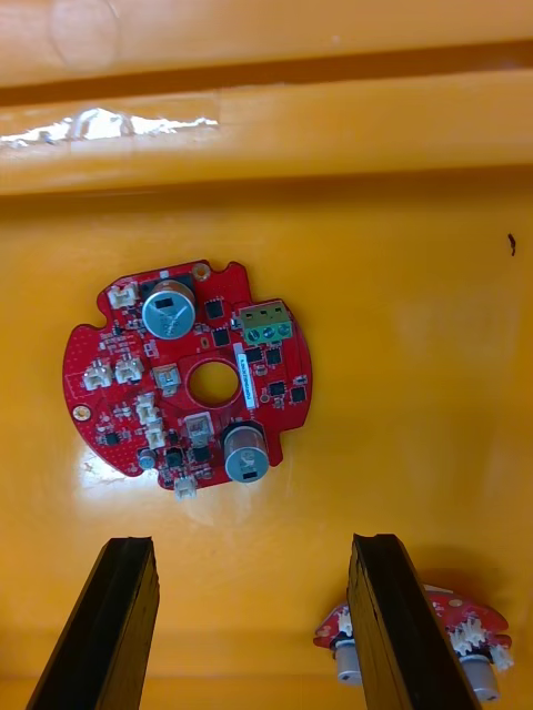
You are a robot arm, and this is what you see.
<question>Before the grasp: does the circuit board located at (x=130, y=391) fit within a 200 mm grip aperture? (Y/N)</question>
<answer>Y</answer>
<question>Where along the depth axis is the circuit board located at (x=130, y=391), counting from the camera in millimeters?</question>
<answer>161</answer>
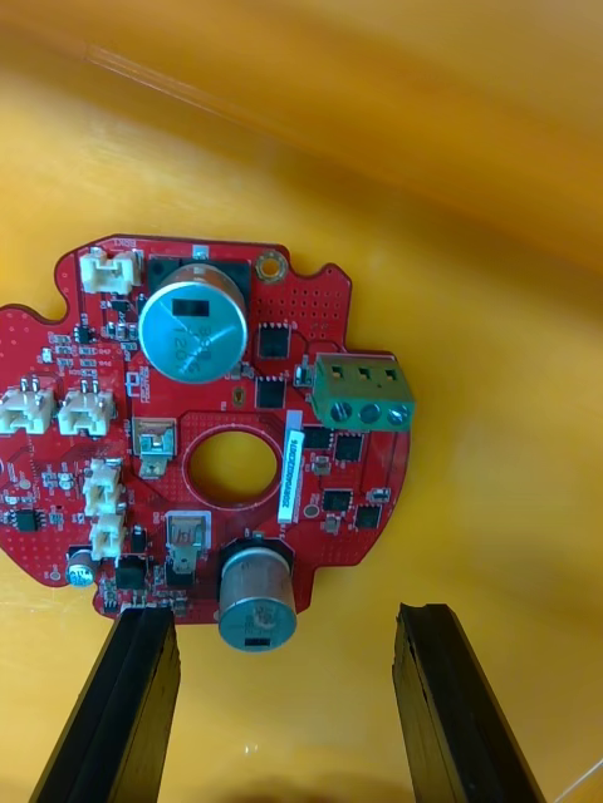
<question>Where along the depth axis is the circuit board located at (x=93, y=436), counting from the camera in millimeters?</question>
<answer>96</answer>
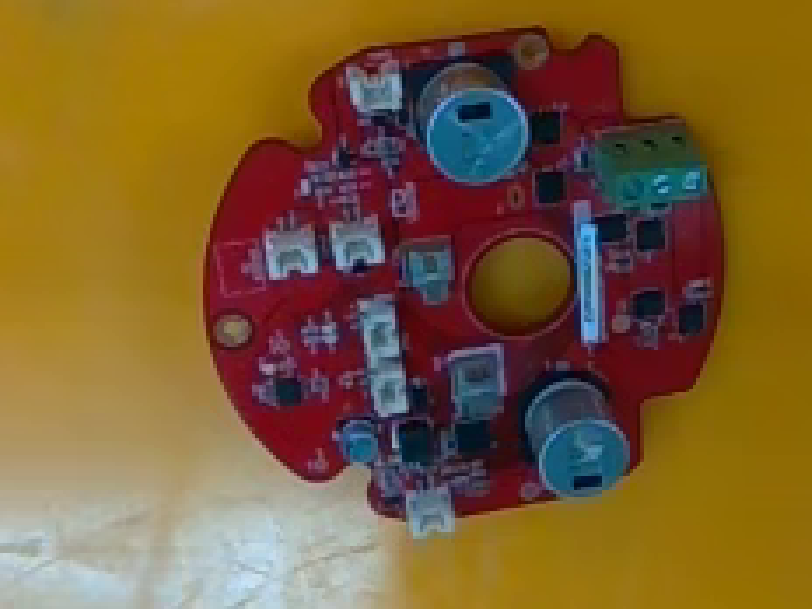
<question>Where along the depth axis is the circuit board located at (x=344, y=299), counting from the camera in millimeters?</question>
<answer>237</answer>
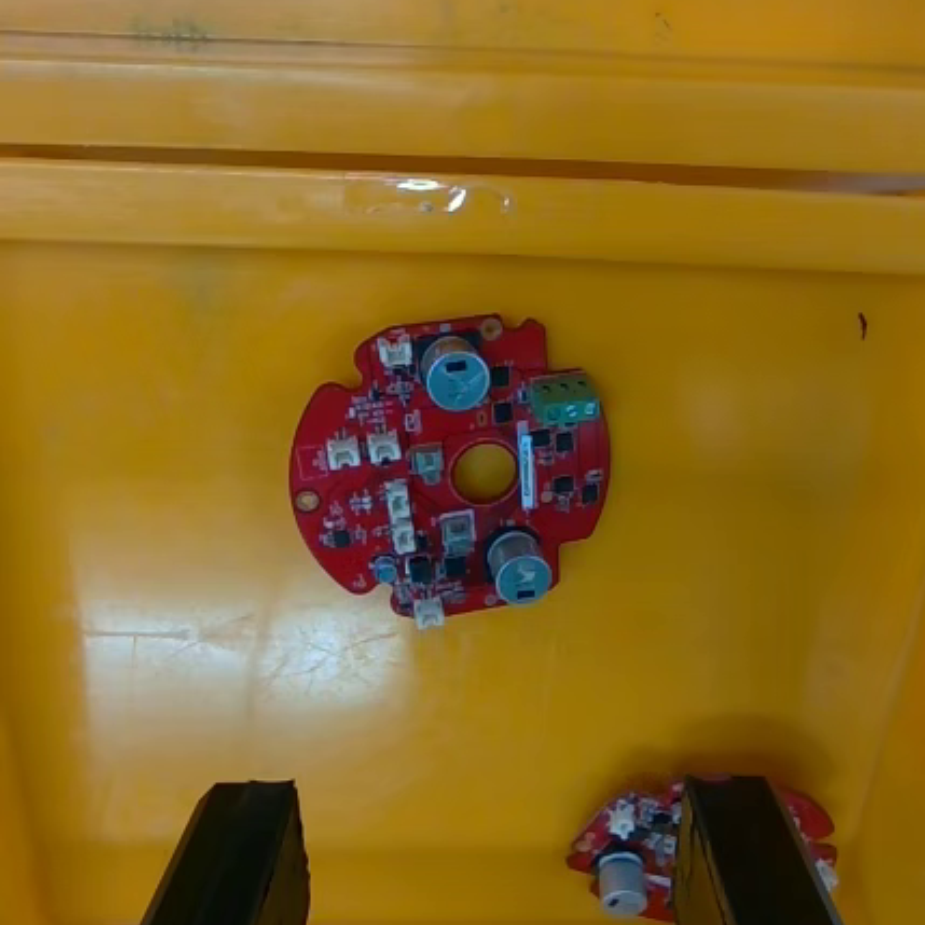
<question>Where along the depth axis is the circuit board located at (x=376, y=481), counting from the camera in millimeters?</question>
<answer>237</answer>
